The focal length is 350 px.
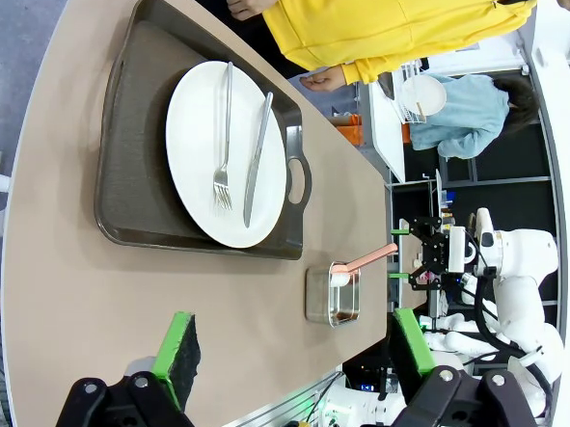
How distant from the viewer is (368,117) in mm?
1298

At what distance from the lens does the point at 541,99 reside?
3393 mm

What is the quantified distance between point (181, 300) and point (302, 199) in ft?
1.007

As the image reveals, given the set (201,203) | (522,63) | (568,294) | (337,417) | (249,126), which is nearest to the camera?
(201,203)

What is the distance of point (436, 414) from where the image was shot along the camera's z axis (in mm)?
78

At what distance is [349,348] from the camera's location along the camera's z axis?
845mm

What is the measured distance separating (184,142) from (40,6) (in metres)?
1.289

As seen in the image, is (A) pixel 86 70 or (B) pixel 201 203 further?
(B) pixel 201 203

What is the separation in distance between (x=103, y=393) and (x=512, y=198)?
16.131 ft

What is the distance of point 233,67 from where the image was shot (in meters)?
0.473

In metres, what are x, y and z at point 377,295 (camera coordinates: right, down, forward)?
(0.303, 0.268, 1.099)

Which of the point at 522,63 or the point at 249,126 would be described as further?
the point at 522,63

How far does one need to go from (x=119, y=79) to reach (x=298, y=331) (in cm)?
51.1

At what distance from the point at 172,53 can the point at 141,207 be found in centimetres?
20.1

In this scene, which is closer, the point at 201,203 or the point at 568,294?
the point at 201,203

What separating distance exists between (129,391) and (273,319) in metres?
0.480

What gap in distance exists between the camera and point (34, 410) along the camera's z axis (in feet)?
0.690

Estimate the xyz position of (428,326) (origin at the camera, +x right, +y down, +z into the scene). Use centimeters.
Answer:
(115.0, 89.9, 254.4)

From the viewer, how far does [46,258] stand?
25.1 centimetres

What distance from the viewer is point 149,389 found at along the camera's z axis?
9.2 centimetres

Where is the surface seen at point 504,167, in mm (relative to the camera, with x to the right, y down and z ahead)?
(2955, -641, 4049)

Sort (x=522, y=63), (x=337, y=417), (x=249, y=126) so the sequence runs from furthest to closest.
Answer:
(x=522, y=63), (x=337, y=417), (x=249, y=126)

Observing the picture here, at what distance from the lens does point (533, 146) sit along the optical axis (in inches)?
148.82
